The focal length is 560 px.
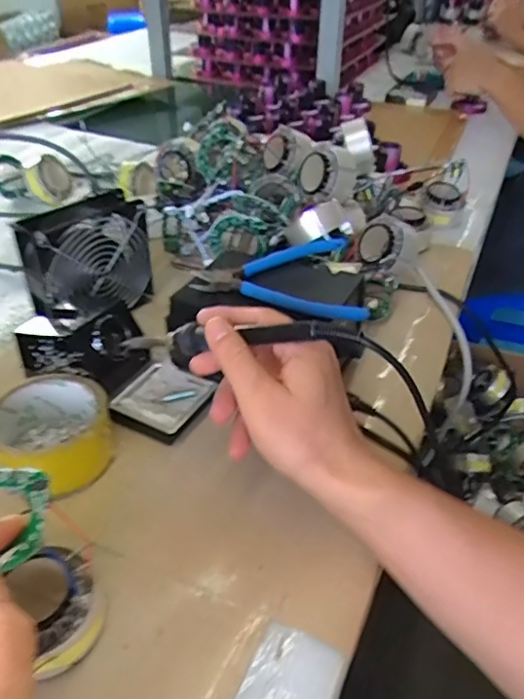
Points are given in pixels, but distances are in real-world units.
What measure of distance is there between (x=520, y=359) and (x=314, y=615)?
2.716 ft

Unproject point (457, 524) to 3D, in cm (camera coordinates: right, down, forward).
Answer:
(12.1, 10.8, 34.8)

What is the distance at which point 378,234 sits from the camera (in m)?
0.63

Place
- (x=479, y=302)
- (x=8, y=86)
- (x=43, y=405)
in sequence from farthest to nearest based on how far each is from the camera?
(x=8, y=86) → (x=479, y=302) → (x=43, y=405)

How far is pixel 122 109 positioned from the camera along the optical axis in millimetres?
1310

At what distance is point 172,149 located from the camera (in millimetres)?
737

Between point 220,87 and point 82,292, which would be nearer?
point 82,292

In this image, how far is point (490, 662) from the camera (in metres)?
0.34

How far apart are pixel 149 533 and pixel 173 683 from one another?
0.09 m

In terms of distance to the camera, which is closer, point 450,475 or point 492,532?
point 492,532

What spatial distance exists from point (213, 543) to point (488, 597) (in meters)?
0.17

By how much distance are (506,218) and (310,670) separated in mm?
1064

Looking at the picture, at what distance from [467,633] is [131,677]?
0.20 meters

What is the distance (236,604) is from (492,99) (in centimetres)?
102.9

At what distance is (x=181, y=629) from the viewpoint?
1.124 feet

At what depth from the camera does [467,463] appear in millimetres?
894

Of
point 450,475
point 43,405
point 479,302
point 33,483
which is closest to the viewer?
point 33,483

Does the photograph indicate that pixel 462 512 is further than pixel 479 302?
No

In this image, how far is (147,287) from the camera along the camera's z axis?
1.966ft

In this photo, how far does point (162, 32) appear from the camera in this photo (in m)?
1.33

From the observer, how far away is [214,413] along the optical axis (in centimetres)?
37.6

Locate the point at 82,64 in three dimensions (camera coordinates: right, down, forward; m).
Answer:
(-0.494, -0.783, 1.544)

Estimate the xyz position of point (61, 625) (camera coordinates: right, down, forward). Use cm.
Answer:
(-11.0, 15.2, 30.9)
